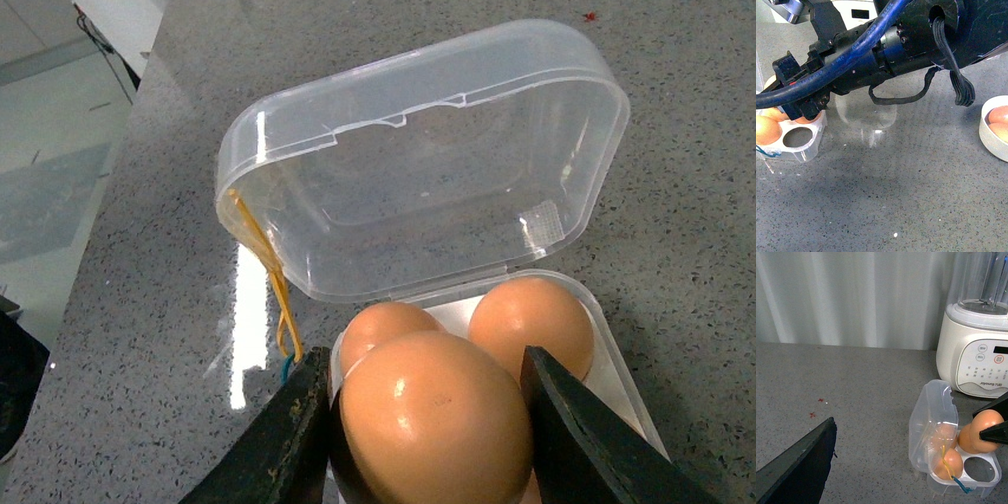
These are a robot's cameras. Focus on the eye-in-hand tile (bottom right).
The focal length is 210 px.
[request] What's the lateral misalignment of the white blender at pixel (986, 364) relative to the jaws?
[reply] Approximately 159 millimeters to the right.
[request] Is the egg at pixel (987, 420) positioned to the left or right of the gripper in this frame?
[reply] It's right for the egg at pixel (987, 420).
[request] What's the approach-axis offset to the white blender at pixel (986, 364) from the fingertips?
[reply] Around 299 millimeters to go.
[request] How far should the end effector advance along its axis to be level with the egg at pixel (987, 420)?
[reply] About 127 millimeters.
